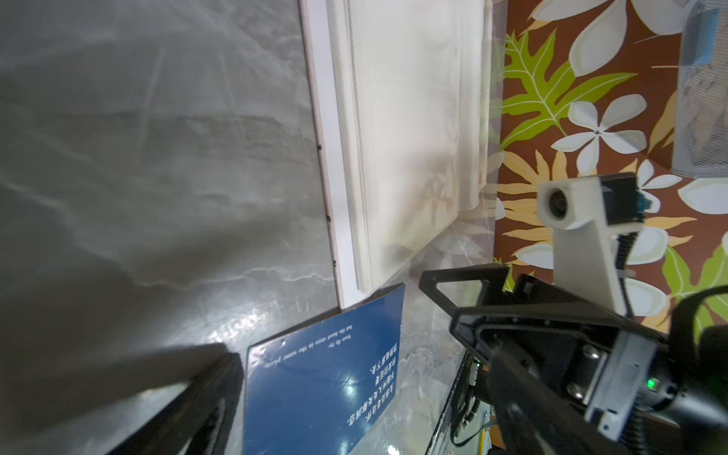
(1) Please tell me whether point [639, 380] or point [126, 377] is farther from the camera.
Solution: point [639, 380]
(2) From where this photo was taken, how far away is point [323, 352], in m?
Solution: 0.141 m
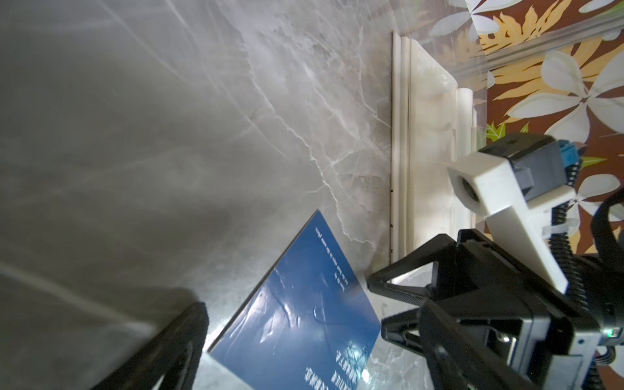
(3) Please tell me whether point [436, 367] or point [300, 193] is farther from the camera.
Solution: point [300, 193]
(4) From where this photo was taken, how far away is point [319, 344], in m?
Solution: 0.153 m
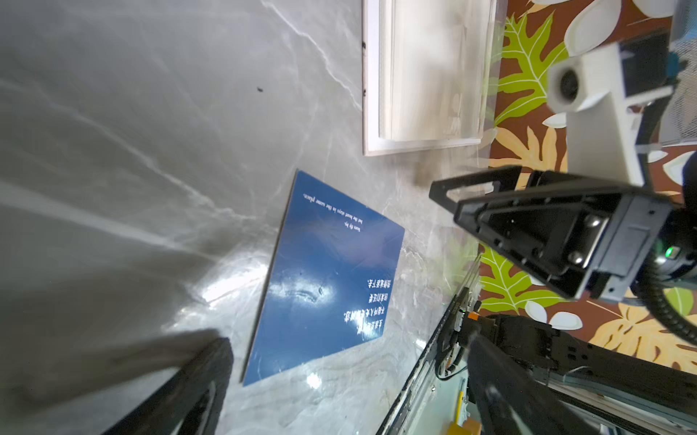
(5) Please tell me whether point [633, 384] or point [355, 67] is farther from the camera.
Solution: point [633, 384]
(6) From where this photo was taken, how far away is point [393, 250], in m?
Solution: 0.220 m
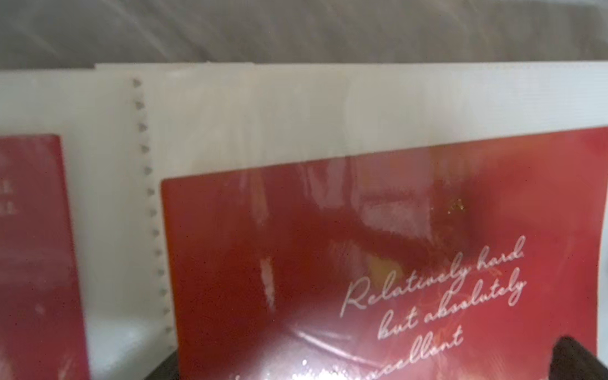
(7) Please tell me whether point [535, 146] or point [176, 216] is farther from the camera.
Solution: point [535, 146]
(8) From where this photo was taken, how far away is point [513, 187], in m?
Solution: 0.120 m
